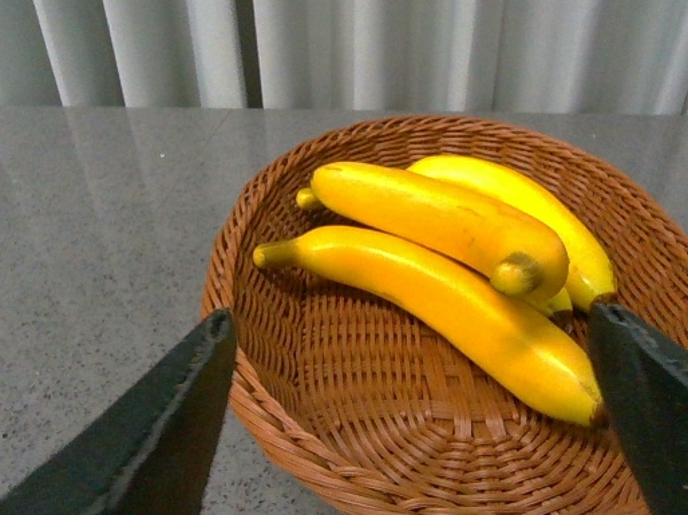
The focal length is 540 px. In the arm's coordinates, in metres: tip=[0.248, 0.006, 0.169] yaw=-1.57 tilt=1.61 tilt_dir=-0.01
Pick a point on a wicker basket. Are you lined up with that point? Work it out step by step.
Wicker basket: pixel (352, 395)
Spot straight below the gripper: below the image
Error right in the image ~ -0.011 m
Error up in the image ~ 0.111 m
Image right, in the arm's axes = (cos(yaw), sin(yaw)) = (cos(-1.57), sin(-1.57)) = (0.001, -1.000)
Image up, in the arm's axes = (-sin(yaw), cos(yaw)) = (1.000, 0.001)
Move = error right * image right + error up * image up = -0.011 * (0.001, -1.000) + 0.111 * (1.000, 0.001) = (0.111, 0.011) m
Goal = tip + move = (0.248, 0.006) + (0.111, 0.011) = (0.359, 0.017) m
Distance to move = sqrt(0.111**2 + 0.011**2) = 0.112 m
Lined up (within 0.02 m)? 0.112 >= 0.02, so no
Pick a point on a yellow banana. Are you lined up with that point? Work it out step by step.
Yellow banana: pixel (445, 217)
Spot straight below the gripper: below the image
Error right in the image ~ 0.042 m
Error up in the image ~ 0.182 m
Image right, in the arm's axes = (cos(yaw), sin(yaw)) = (cos(-1.57), sin(-1.57)) = (0.001, -1.000)
Image up, in the arm's axes = (-sin(yaw), cos(yaw)) = (1.000, 0.001)
Move = error right * image right + error up * image up = 0.042 * (0.001, -1.000) + 0.182 * (1.000, 0.001) = (0.182, -0.042) m
Goal = tip + move = (0.248, 0.006) + (0.182, -0.042) = (0.430, -0.036) m
Distance to move = sqrt(0.182**2 + (-0.042)**2) = 0.187 m
Lined up (within 0.02 m)? 0.187 >= 0.02, so no
